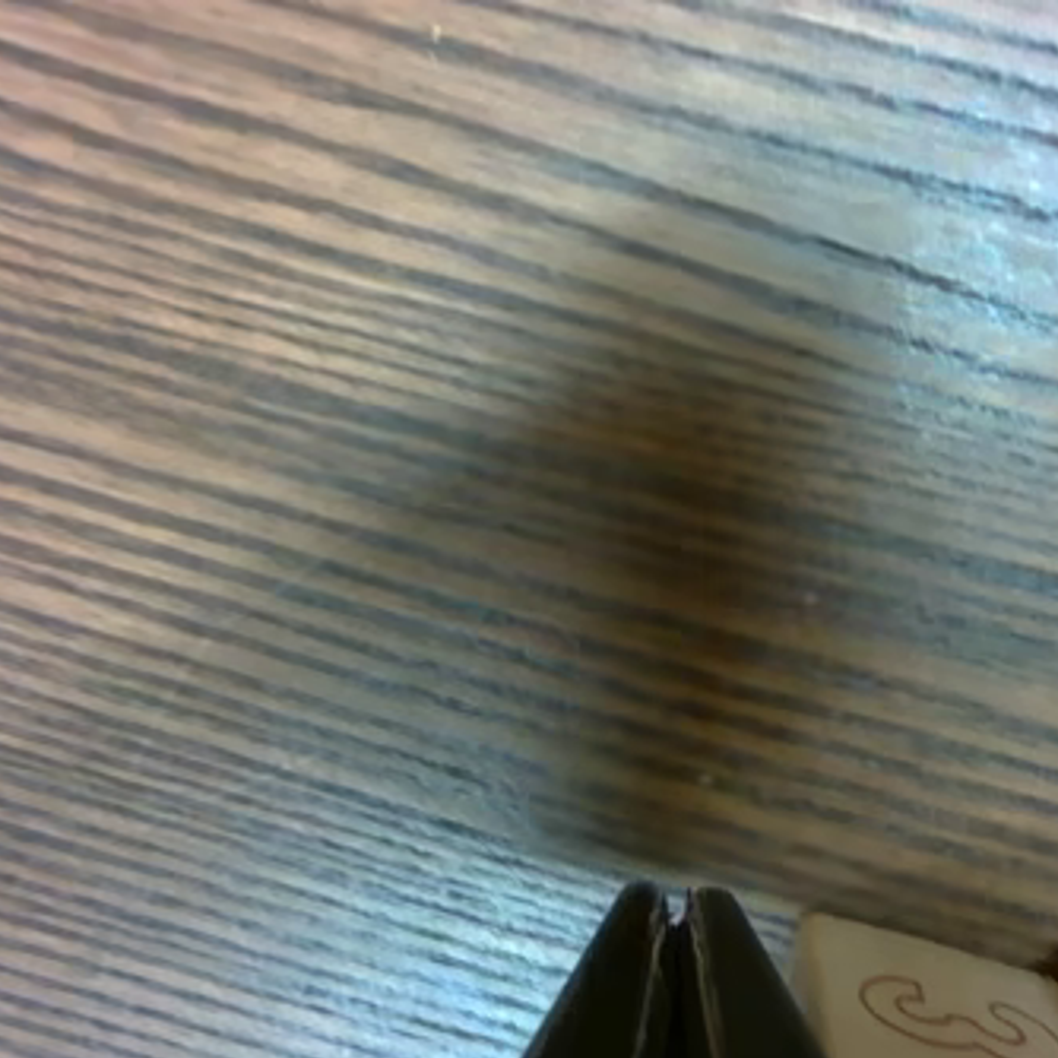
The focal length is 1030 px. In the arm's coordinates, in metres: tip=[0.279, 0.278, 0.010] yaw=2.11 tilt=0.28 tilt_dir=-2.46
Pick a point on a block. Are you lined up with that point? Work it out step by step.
Block: at (951, 1040)
Going straight down, the gripper lands at: (677, 859)
Error right in the picture ≈ 0.026 m
Error up in the picture ≈ -0.009 m
Picture right, in the arm's axes = (cos(yaw), sin(yaw)) = (cos(2.11), sin(2.11)) = (-0.513, 0.858)
Picture up, in the arm's axes = (-sin(yaw), cos(yaw)) = (-0.858, -0.513)
Move = error right × picture right + error up × picture up = 0.026 × (-0.513, 0.858) + (-0.009) × (-0.858, -0.513) = (-0.006, 0.027) m
Target = tip + move = (0.279, 0.278) + (-0.006, 0.027) = (0.273, 0.305) m
Length of the move = √((-0.006)² + 0.027²) = 0.028 m
Lined up (within 0.02 m)? 0.028 ≥ 0.02, so no
